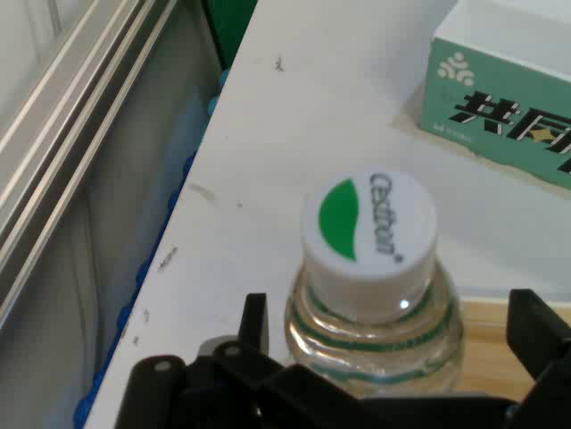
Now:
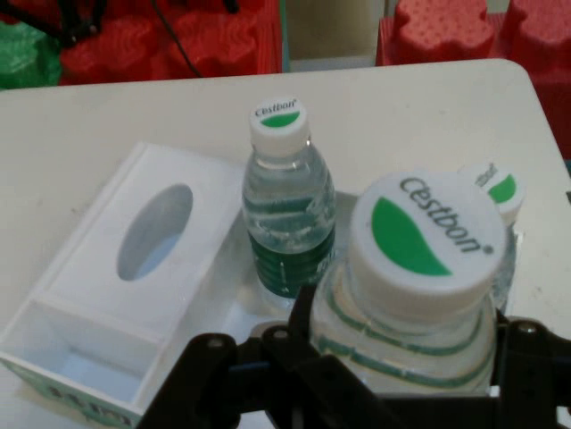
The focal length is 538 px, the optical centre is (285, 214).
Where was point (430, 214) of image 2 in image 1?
moved
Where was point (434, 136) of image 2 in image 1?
out of view
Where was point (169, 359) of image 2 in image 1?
out of view
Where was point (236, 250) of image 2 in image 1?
out of view
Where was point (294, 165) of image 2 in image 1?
out of view
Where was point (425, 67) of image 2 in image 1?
out of view
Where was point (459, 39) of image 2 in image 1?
out of view
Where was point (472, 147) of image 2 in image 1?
out of view
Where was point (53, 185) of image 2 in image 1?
out of view
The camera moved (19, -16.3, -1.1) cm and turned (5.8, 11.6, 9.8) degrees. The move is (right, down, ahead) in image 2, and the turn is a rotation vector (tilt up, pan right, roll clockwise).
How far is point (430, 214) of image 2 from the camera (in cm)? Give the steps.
Match in image 1: it moved, so can't triangulate
Depth by eye ≈ 11.9 cm
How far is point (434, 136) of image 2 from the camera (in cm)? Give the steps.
Match in image 1: out of view, so can't triangulate
Depth by eye ≈ 52.9 cm
